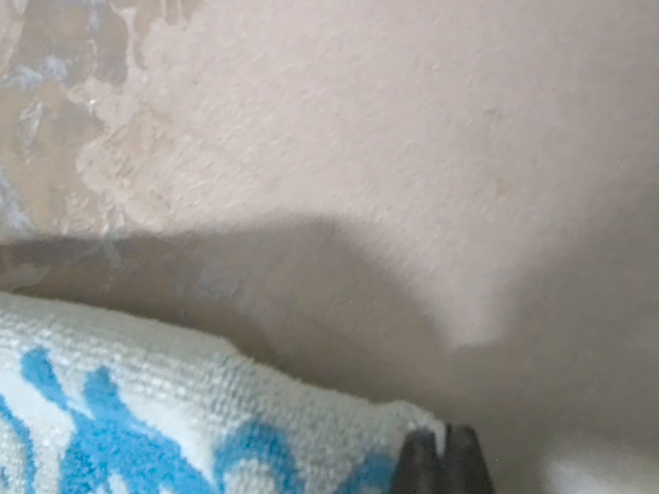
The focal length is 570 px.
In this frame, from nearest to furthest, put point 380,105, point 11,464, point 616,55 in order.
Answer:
1. point 616,55
2. point 380,105
3. point 11,464

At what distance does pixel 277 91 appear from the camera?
0.125 meters

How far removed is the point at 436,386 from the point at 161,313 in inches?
2.75

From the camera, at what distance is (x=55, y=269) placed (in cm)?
16.7

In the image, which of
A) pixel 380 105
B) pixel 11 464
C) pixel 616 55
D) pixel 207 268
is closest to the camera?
pixel 616 55

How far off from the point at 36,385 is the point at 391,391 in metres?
0.086

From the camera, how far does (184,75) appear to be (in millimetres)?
137

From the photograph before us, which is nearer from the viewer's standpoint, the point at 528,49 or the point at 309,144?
the point at 528,49

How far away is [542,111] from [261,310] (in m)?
0.075

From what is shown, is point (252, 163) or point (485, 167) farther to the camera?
point (252, 163)

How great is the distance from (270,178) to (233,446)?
0.050m

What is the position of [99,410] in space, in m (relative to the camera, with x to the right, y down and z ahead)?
(-0.049, 0.032, 0.149)

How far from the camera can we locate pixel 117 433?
0.151m

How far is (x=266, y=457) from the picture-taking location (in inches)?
4.83

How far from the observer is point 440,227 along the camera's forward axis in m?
0.113

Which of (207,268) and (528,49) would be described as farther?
(207,268)

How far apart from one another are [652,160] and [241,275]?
90 mm

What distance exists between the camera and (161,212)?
0.482 ft

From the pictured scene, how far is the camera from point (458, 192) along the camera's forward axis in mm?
109

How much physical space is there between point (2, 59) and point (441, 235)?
127 millimetres

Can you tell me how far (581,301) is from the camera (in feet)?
0.333

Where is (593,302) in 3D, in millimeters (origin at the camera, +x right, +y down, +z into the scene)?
(48, 9, 101)

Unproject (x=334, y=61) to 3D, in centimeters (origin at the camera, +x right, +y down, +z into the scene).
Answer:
(0.1, -3.6, 11.7)
